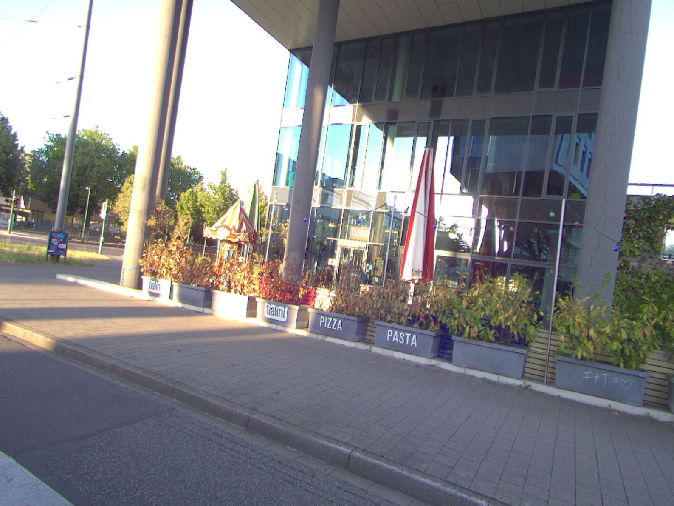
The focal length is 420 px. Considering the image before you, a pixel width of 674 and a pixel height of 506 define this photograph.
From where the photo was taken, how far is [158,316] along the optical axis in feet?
26.1

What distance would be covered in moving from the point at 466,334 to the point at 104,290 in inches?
359

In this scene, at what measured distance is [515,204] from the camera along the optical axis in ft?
46.6

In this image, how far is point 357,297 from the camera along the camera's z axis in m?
7.54

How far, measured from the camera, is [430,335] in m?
6.43

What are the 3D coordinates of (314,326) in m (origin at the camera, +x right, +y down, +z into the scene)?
(-0.41, 1.28, 7.52)

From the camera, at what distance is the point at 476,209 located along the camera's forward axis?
48.6 ft

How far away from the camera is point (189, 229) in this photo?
1211 centimetres

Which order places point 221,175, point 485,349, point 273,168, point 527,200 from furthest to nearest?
point 221,175 → point 273,168 → point 527,200 → point 485,349

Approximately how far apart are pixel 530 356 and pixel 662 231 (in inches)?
561

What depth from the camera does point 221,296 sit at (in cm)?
865

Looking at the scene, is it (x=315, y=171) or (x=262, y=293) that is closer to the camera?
(x=262, y=293)

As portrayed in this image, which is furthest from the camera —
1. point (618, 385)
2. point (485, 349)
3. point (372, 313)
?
point (372, 313)

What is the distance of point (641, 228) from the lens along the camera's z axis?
1657 cm

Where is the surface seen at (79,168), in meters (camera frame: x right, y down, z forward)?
(-34.68, -10.97, 56.57)

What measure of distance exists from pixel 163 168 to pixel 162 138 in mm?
2066

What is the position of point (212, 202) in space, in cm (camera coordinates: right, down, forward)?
(-917, -357, 3078)

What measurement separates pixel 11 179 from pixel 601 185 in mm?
61509

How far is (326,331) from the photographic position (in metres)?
7.33

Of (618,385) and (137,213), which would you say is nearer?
(618,385)

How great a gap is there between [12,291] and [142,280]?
3199mm

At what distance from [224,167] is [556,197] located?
24118 mm

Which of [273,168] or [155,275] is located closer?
[155,275]
